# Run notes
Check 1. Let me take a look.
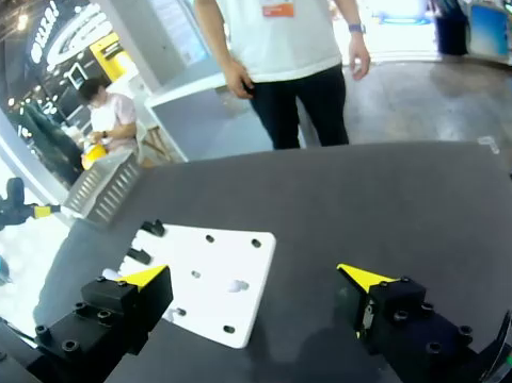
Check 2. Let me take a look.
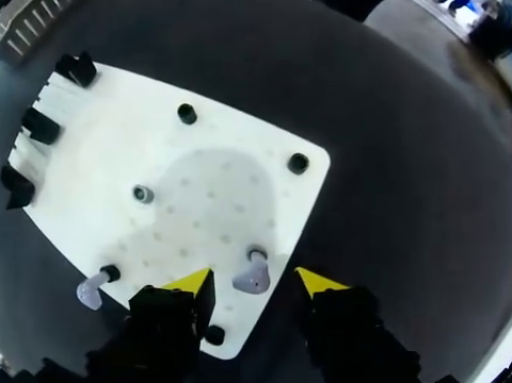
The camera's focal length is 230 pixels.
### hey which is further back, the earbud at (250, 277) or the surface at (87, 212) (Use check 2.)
the surface at (87, 212)

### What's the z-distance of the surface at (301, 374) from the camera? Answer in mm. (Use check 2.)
about 125 millimetres

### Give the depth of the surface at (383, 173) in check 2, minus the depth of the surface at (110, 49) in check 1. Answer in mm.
-3764 millimetres

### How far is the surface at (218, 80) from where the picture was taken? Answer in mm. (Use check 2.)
about 156 millimetres

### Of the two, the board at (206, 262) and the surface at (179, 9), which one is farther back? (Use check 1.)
the surface at (179, 9)

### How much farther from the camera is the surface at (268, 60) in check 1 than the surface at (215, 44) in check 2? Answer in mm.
441 millimetres

